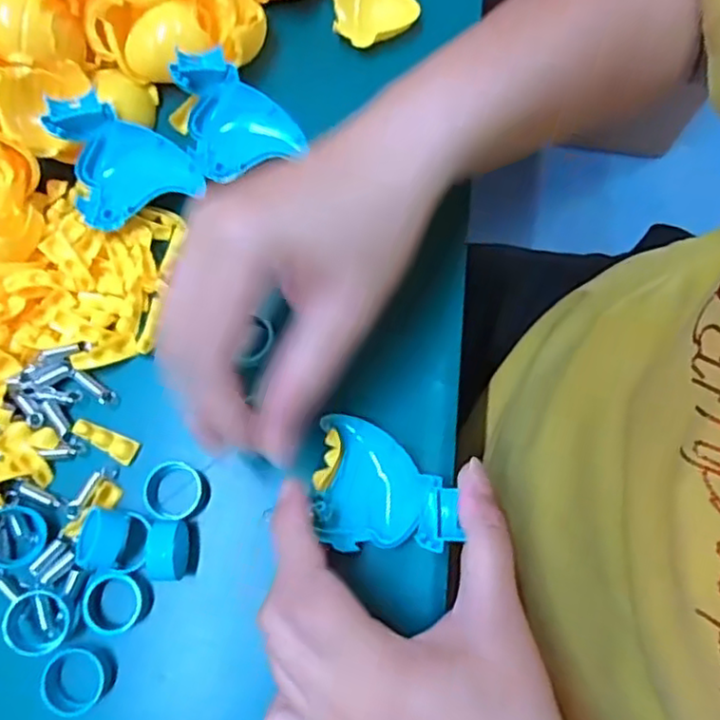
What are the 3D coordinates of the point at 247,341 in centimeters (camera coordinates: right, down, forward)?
(-3.9, -0.6, 22.4)

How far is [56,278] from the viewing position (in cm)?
30.7

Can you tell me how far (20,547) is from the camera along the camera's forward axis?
0.955 ft

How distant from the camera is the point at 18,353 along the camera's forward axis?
30.1cm

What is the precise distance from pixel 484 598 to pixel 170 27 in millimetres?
304

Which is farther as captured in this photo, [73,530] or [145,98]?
[145,98]

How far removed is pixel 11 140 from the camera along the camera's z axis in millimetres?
299

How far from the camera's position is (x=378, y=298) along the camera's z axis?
0.241 meters

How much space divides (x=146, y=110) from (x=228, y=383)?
19.3 cm

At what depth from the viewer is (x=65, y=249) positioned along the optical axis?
12.01 inches

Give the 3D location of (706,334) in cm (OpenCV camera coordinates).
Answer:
(12.8, -0.9, 24.2)

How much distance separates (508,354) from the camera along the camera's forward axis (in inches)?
17.75

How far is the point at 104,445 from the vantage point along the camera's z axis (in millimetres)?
303

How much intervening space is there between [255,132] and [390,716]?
0.893ft

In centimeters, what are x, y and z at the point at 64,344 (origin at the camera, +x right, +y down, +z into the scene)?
(-13.8, -0.7, 30.6)

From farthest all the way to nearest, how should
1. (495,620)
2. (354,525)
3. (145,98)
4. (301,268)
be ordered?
(145,98) → (354,525) → (495,620) → (301,268)

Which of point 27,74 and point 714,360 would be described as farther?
point 27,74

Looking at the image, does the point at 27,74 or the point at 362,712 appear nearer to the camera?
the point at 362,712

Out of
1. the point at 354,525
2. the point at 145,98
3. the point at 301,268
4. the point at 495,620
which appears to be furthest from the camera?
the point at 145,98

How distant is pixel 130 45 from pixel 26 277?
0.430ft

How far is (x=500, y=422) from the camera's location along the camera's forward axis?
406 mm
